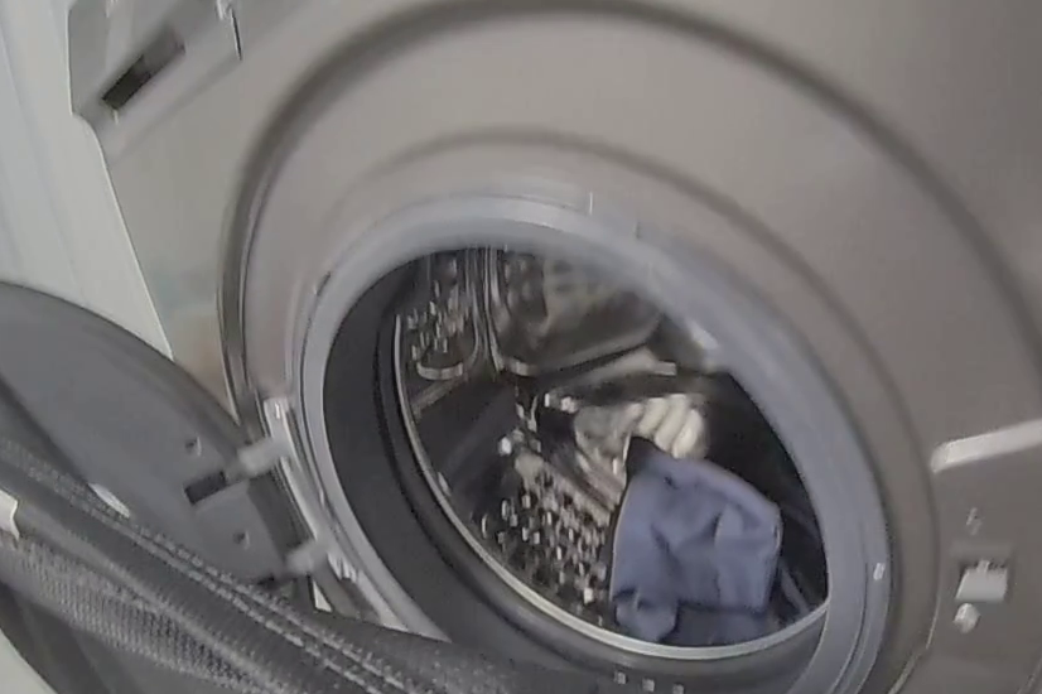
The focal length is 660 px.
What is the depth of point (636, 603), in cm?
41.5
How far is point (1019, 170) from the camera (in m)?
0.146
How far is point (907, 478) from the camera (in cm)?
20.3
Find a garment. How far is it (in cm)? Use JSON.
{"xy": [698, 533], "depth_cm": 43.1}
